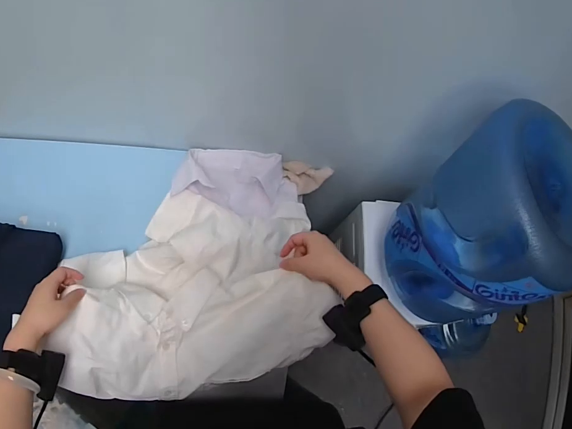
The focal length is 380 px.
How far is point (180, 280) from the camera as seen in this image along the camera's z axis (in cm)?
61.0

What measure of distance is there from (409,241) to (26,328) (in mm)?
575

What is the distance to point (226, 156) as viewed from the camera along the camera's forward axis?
75.0 centimetres

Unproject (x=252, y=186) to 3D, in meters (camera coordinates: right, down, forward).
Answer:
(-0.064, -0.053, 0.719)

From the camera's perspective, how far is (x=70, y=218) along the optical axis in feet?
2.154

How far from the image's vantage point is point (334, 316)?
20.81 inches

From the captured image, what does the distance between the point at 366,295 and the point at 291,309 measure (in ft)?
0.399

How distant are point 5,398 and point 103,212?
442 millimetres

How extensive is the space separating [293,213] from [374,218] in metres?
0.182

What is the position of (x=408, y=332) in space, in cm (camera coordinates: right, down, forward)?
(15.3, 13.7, 42.4)

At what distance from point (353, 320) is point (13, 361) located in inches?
24.00

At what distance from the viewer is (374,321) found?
1.499ft

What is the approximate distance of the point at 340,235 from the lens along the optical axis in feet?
3.064

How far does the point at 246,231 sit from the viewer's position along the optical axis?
643mm

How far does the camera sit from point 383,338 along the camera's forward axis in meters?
0.434

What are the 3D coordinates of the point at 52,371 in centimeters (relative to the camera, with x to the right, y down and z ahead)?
(-28.4, 21.2, 39.2)

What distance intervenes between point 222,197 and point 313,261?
233 millimetres

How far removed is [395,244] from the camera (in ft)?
2.150
